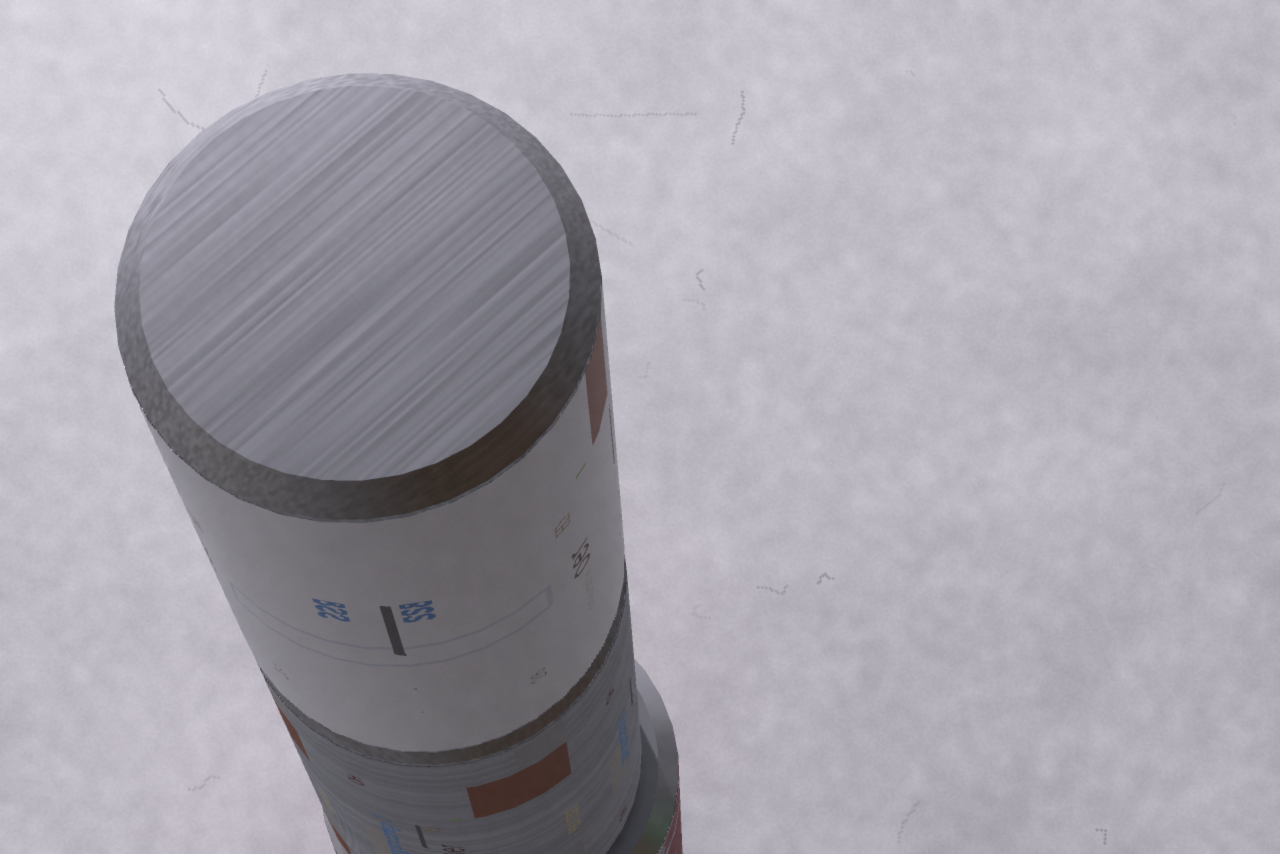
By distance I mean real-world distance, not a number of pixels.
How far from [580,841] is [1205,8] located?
1.091 feet

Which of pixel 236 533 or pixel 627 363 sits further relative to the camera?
pixel 627 363

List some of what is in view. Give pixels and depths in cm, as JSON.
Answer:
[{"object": "can", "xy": [385, 402], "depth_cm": 42.5}]

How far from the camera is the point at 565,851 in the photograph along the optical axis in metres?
0.618

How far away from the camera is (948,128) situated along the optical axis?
83.1cm

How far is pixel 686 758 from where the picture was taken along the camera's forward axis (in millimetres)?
772

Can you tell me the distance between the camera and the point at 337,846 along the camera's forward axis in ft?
2.154

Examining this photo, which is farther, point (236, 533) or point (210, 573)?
point (210, 573)

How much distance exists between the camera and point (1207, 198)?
822mm

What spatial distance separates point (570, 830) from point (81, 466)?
0.792ft

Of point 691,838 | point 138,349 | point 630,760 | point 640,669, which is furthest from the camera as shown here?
point 691,838

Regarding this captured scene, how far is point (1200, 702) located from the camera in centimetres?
77.4

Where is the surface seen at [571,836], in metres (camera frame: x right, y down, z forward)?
(-0.013, 0.078, 0.612)

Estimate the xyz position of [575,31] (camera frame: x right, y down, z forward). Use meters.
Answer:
(-0.017, -0.104, 0.844)

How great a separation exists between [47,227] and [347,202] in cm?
40.7

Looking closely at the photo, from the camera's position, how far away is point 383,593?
0.452m

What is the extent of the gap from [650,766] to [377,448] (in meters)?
0.247

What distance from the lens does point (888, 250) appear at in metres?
0.819
